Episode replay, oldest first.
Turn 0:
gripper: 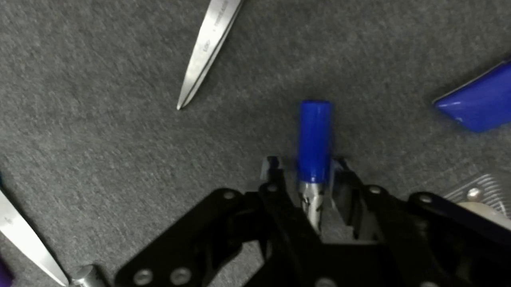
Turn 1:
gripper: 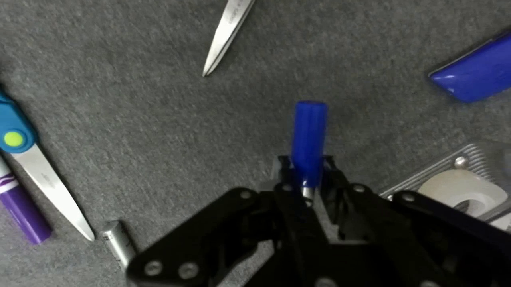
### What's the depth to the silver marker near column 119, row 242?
22.4 centimeters

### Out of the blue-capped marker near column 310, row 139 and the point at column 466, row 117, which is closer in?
The blue-capped marker near column 310, row 139

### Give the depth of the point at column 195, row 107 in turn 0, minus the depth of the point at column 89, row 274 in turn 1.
-7.5 centimeters

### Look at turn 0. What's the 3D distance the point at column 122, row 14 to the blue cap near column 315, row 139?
12.1 centimeters

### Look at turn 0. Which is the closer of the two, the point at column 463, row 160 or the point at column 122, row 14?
The point at column 122, row 14

